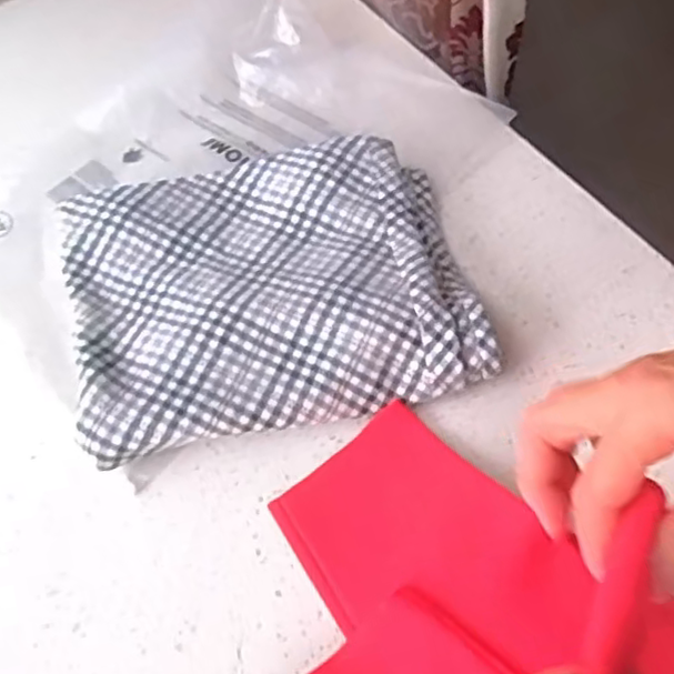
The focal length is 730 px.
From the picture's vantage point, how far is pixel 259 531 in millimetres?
414

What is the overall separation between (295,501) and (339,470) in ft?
0.10

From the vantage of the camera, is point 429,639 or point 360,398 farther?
point 360,398

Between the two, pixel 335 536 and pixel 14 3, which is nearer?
pixel 335 536

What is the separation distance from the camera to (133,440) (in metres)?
0.41

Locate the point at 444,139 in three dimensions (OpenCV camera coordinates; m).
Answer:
(0.087, -0.159, 0.588)

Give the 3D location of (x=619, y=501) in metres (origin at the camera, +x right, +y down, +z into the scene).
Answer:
(0.101, 0.059, 0.262)

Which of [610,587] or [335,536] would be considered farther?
[335,536]

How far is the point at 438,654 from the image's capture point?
0.34m

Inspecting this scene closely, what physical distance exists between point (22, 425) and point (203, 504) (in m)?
0.13

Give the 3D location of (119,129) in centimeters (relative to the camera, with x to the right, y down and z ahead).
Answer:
(-18.5, -17.6, 61.9)

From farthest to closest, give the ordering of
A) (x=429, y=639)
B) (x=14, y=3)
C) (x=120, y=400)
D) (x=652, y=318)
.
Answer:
(x=14, y=3)
(x=652, y=318)
(x=120, y=400)
(x=429, y=639)

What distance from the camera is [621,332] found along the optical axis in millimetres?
470

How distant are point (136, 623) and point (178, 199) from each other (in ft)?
0.93

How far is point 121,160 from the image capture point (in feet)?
1.99

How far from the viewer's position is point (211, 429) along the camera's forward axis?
41.9 centimetres

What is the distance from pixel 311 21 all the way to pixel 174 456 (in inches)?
16.74

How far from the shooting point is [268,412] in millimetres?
424

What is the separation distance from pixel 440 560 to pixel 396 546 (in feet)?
0.08

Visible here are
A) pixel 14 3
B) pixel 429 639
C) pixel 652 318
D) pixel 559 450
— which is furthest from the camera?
pixel 14 3

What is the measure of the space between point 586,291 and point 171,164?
0.34 metres

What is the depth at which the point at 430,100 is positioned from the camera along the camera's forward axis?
1.990 feet

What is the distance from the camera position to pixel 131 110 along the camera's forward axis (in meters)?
0.62
